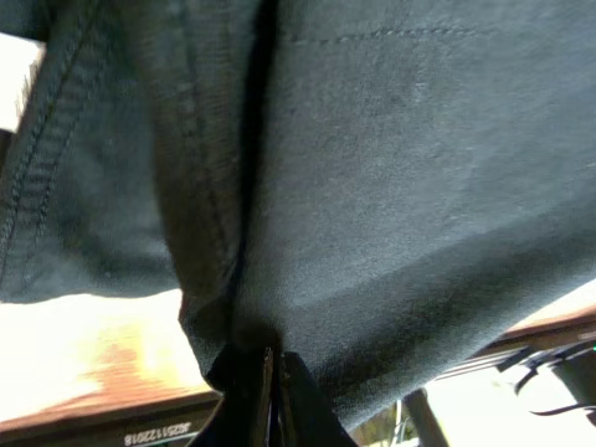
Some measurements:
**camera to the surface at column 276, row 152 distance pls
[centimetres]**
Depth: 12.2 centimetres.

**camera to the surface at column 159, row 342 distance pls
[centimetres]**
Depth: 22.3 centimetres.

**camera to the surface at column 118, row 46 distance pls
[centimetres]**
Depth: 8.9 centimetres.

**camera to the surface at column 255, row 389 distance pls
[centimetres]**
Depth: 7.1 centimetres.

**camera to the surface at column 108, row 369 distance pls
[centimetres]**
Depth: 23.2 centimetres.

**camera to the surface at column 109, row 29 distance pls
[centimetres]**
Depth: 8.5 centimetres.

